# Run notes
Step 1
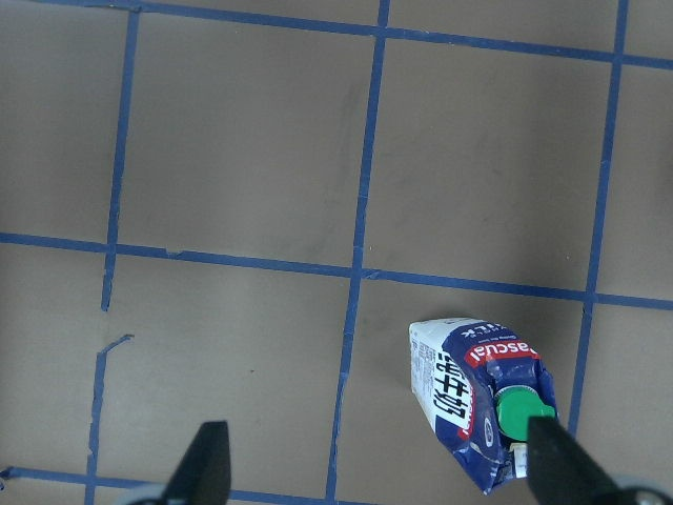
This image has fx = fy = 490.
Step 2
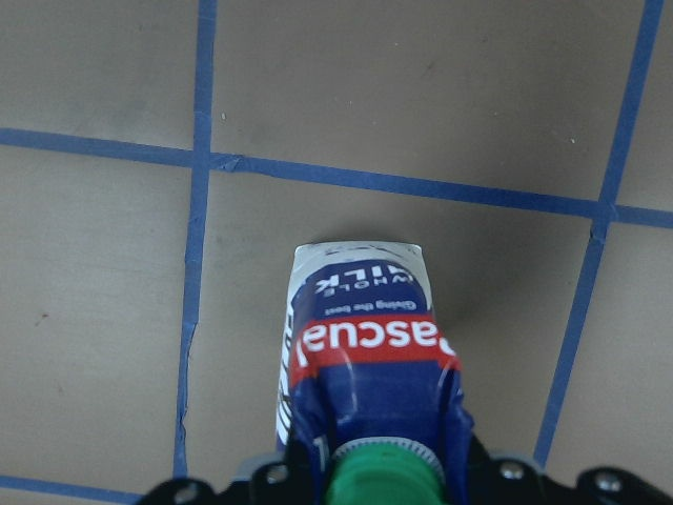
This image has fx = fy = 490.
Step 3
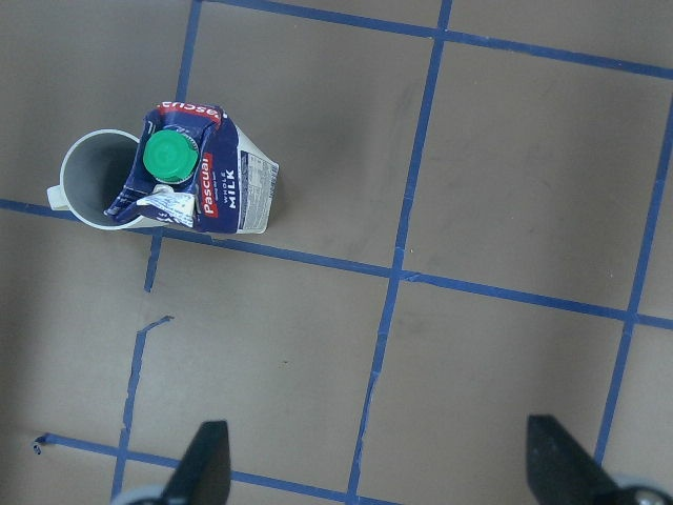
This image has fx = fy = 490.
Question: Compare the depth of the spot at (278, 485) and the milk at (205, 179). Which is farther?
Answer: spot at (278, 485)

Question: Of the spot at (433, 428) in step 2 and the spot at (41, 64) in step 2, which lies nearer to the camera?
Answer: spot at (433, 428) in step 2

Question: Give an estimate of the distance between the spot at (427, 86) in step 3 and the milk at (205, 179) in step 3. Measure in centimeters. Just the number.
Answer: 26.7

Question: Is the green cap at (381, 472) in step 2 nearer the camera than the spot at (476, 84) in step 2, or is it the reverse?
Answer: green cap at (381, 472) in step 2

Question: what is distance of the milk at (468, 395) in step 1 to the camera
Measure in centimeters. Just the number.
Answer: 35.1

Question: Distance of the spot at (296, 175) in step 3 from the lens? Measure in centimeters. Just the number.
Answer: 49.5

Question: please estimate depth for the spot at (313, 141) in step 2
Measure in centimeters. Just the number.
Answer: 28.2

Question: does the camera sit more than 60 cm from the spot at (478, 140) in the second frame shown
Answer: no

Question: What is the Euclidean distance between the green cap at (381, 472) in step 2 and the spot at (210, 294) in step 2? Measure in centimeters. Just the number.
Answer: 20.9

